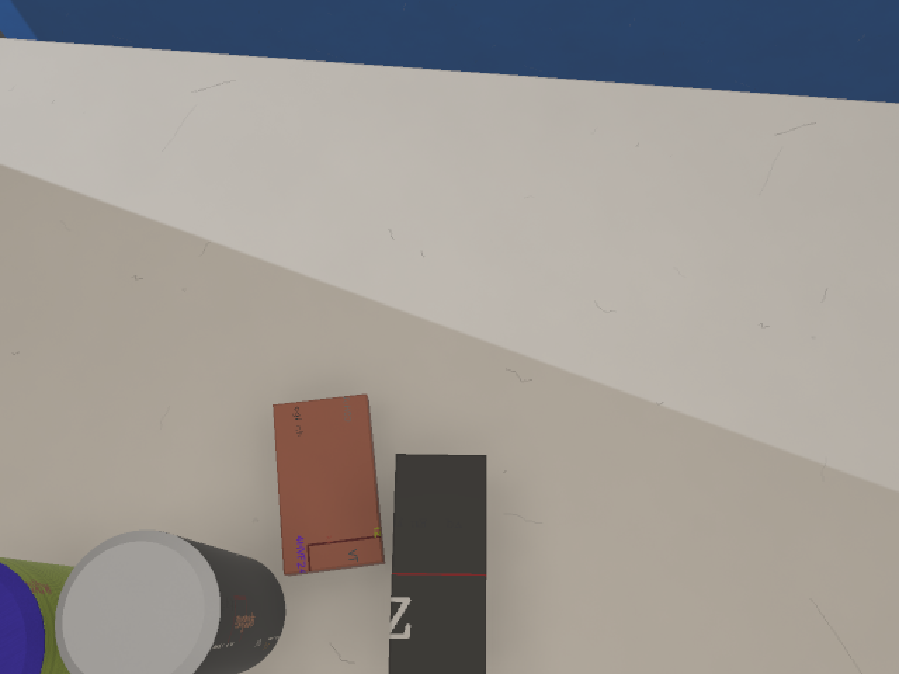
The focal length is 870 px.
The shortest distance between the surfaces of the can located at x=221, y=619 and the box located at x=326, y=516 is 0.5 centimeters.
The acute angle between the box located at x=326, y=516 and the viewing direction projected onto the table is 9°.
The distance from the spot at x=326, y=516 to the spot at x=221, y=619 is 12.1 centimeters.
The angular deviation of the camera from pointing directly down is 18°.
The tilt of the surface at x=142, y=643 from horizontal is 0°.
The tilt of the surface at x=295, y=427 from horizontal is 0°.
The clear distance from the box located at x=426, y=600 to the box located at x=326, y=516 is 0.6 centimeters.
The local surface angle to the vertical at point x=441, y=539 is 90°.
